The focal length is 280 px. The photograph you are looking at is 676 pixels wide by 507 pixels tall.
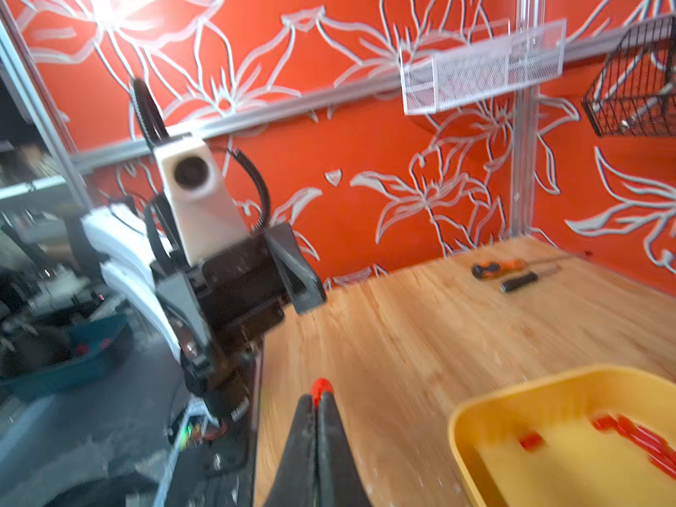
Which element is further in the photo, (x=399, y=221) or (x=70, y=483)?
(x=399, y=221)

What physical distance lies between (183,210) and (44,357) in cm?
69.8

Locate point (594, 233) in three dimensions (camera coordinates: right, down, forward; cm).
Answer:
(55.5, -4.2, 66.0)

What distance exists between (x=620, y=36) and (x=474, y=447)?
0.660 m

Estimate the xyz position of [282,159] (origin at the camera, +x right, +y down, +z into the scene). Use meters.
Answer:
(-0.133, -0.206, 0.656)

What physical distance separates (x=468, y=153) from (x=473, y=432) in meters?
0.620

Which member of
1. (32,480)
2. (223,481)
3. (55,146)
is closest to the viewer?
(223,481)

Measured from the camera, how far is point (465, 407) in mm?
347

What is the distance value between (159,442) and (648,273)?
910mm

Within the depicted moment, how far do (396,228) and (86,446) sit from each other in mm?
758

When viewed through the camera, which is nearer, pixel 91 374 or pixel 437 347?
pixel 437 347

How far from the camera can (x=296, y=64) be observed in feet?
1.945

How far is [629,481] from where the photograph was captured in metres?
0.322

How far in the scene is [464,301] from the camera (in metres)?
0.620

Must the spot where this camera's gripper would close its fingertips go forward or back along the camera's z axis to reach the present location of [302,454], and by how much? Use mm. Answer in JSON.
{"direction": "back", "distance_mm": 27}

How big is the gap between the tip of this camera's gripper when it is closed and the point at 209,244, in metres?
0.149

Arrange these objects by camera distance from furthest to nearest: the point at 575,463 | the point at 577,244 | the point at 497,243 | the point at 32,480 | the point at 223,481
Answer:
1. the point at 497,243
2. the point at 577,244
3. the point at 32,480
4. the point at 223,481
5. the point at 575,463

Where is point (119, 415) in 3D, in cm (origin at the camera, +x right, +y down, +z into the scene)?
(-39.4, 27.2, 48.7)

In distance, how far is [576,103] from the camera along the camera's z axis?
631 millimetres

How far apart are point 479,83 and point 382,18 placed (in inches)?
9.65

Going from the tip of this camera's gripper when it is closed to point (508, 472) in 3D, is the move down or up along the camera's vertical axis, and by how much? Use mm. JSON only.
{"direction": "down", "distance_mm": 182}

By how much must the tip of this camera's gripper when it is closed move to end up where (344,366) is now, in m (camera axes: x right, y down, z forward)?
(0.017, 0.139, 0.416)

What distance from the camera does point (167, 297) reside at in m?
0.185

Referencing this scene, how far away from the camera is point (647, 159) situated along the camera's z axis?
0.543m

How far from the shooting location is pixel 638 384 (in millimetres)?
347

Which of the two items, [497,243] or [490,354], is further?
[497,243]

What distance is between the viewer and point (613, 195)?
0.607 m
